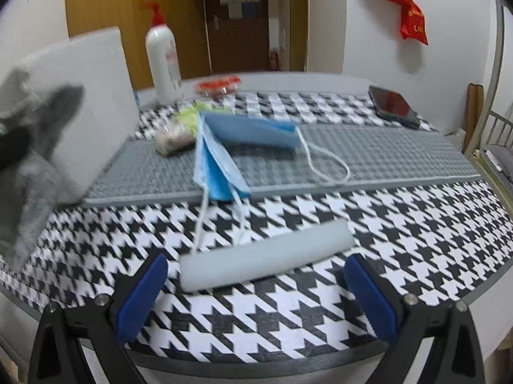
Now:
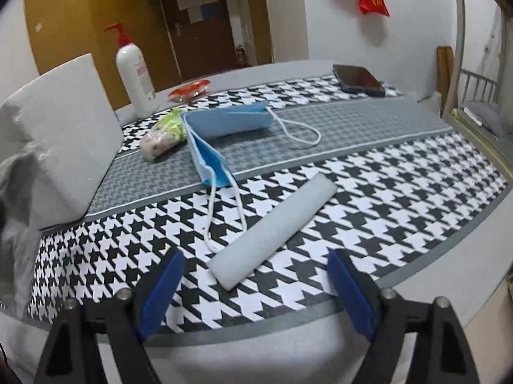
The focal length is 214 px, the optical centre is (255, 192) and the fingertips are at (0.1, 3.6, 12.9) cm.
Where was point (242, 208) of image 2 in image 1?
[252, 232]
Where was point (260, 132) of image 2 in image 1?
[286, 150]
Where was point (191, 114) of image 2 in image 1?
[212, 115]
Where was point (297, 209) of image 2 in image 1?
[316, 247]
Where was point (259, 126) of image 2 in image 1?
[286, 144]
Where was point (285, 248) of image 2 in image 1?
[295, 288]
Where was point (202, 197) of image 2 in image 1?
[211, 208]
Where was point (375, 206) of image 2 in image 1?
[397, 255]
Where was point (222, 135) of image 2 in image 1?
[244, 143]
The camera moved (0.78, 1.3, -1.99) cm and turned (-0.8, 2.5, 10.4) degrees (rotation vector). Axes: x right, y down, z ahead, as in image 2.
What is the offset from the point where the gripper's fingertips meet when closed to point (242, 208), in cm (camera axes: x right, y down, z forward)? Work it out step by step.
Match in image 1: (252, 232)
Lens distortion: small
Corrected for the turn = (252, 232) rotated by (0.8, -2.5, -10.4) degrees = (250, 230)
Shift in y = 230 - 208 = 22 px
Pixels from centre = 230 - 192 = 38 px
Depth = (focal length * move down - pixels from centre * move ahead) / shift = (214 * 1.3 - 38 * (-1.99)) / 22 = (278.2 - (-75.62)) / 22 = 353.82 / 22 = 16.1 cm
Right of the camera = (x - centre x) * depth / focal length = (242 - 255) * 16.1 / 214 = -1.0 cm
Down from the camera = (y - centre y) * depth / focal length = (208 - 192) * 16.1 / 214 = 1.2 cm
Offset = (right, down, depth) - fingertips = (-1.0, 1.2, 16.1) - (0.1, 3.6, 12.9) = (-1.1, -2.4, 3.2) cm
If I closed now, would that point be between the fingertips? no
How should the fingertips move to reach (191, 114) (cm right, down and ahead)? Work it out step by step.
Match in image 1: (212, 115)
Lens distortion: small
Corrected for the turn = (212, 115) rotated by (0.8, -2.5, -10.4) degrees = (188, 121)
Shift in y = 121 - 114 = 7 px, too small to triangulate
Depth ~ 19.3 cm
Right of the camera ~ -6.3 cm
Down from the camera ~ -7.8 cm
Offset = (right, down, depth) - fingertips = (-6.3, -7.8, 19.3) - (0.1, 3.6, 12.9) = (-6.4, -11.4, 6.4) cm
If I closed now, would that point be between the fingertips? no
